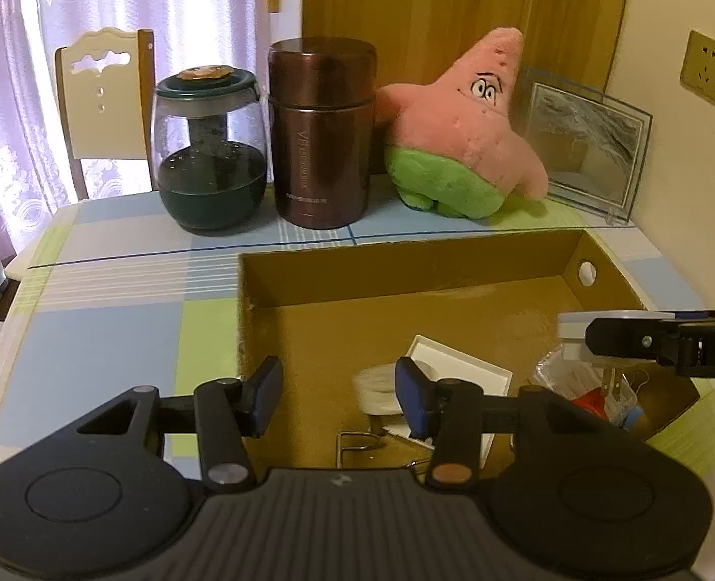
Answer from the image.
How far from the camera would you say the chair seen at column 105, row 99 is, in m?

Roughly 0.781 m.

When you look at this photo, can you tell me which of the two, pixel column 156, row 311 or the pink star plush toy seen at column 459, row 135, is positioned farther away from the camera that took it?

The pink star plush toy seen at column 459, row 135 lies farther out.

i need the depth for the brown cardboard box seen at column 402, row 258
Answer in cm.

31.9 cm.

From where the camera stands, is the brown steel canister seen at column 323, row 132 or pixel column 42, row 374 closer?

Pixel column 42, row 374 is nearer the lens.

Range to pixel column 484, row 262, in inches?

The camera is 13.5 in from pixel column 484, row 262.

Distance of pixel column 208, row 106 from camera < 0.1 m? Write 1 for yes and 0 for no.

0

